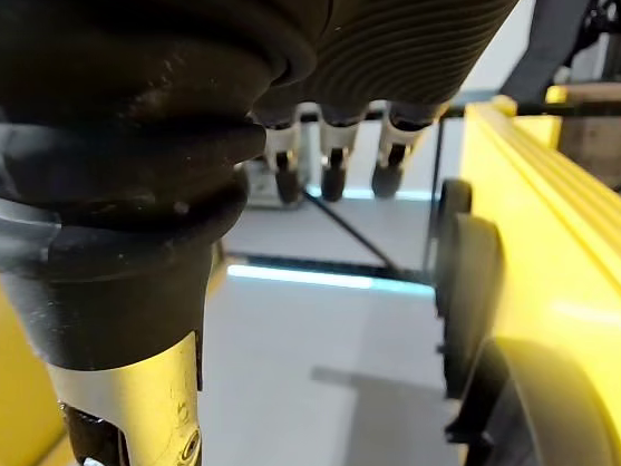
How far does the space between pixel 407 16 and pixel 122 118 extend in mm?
56

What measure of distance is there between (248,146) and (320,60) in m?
0.03

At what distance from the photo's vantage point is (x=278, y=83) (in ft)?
0.25

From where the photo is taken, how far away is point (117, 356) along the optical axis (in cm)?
6.8

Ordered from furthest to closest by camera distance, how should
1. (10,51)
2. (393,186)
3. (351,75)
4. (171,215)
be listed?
1. (393,186)
2. (351,75)
3. (171,215)
4. (10,51)

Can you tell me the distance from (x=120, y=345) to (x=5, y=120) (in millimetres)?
45

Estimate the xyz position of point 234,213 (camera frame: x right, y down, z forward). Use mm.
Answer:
(-16, -4, 70)

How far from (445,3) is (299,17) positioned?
2.8 cm

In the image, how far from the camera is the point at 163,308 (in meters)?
0.07

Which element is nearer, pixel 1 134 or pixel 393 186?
pixel 1 134

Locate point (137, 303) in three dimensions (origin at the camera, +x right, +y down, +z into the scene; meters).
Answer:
(-0.033, 0.014, 0.063)

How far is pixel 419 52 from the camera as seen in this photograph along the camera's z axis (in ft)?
0.25

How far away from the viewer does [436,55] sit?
7.7 centimetres

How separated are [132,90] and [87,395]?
6.7 centimetres

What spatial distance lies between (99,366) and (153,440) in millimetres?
28

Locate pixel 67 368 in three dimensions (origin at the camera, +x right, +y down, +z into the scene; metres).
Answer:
(-0.051, 0.029, 0.068)

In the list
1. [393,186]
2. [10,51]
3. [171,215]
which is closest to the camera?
[10,51]

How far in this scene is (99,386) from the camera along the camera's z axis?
0.233 feet

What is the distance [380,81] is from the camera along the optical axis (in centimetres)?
8.7

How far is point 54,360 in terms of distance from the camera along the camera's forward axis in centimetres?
6.7

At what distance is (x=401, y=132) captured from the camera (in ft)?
0.41

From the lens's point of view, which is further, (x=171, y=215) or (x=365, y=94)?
(x=365, y=94)
